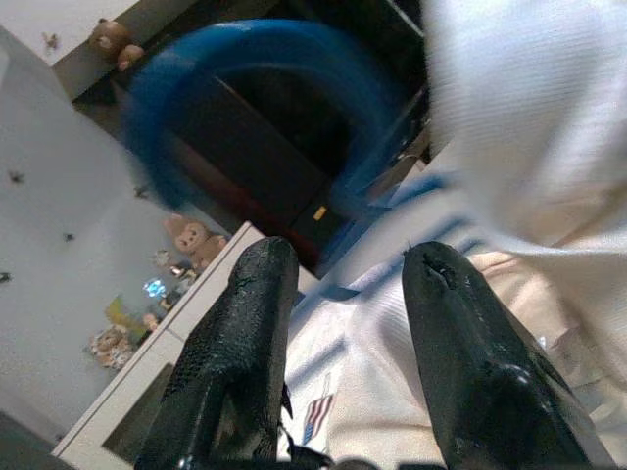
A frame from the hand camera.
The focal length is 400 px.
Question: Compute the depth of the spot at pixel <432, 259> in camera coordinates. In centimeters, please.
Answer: 8.8

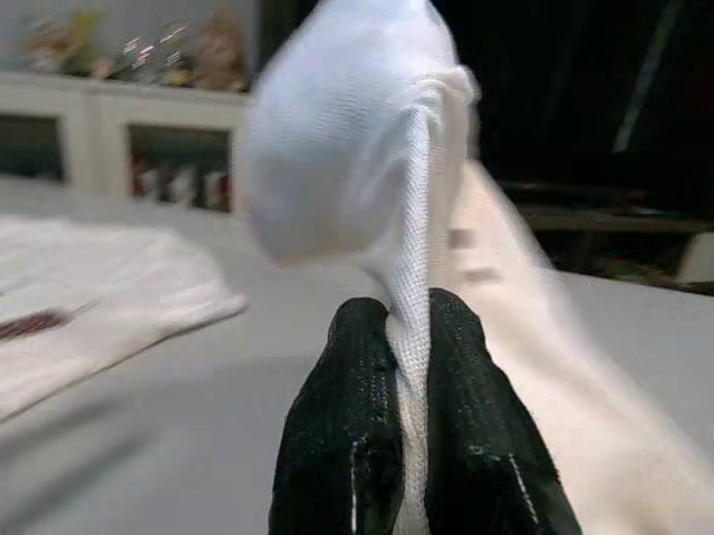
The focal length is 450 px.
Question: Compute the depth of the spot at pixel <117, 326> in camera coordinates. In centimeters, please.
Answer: 36.4

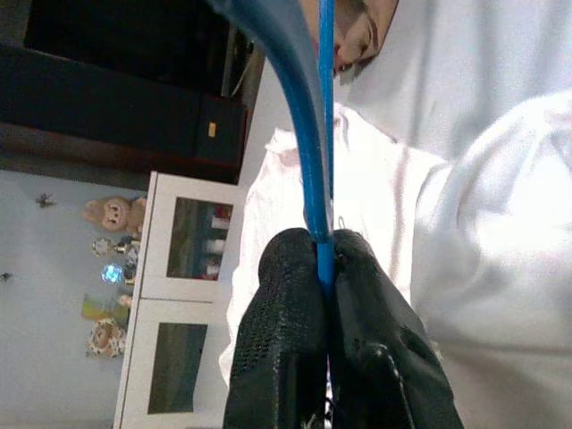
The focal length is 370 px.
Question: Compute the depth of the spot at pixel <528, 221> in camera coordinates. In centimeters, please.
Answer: 10.8

